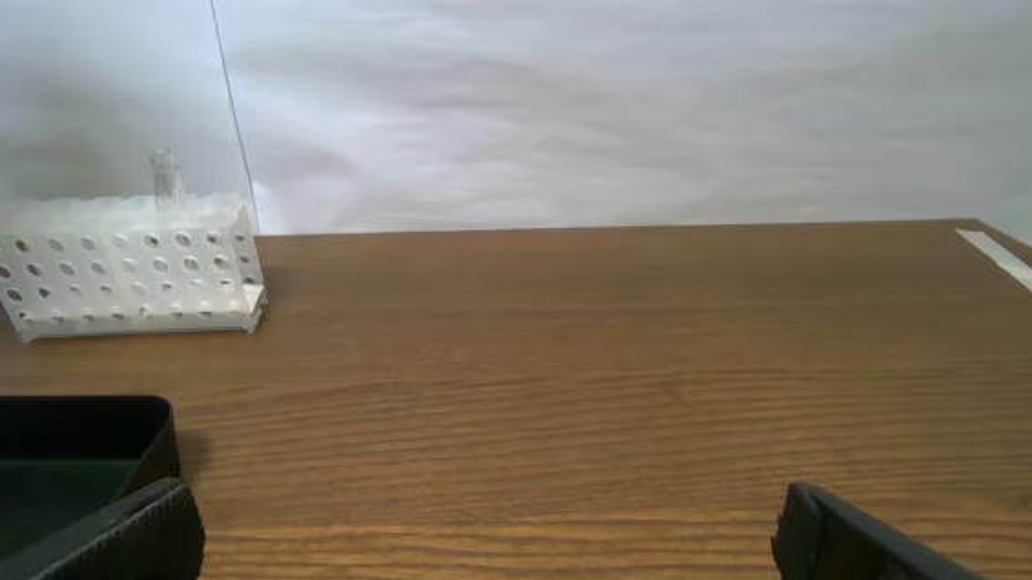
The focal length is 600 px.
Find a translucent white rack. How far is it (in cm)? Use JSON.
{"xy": [106, 265], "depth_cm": 44.3}
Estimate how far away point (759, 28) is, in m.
0.533
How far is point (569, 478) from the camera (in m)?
0.334
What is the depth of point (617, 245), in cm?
59.7
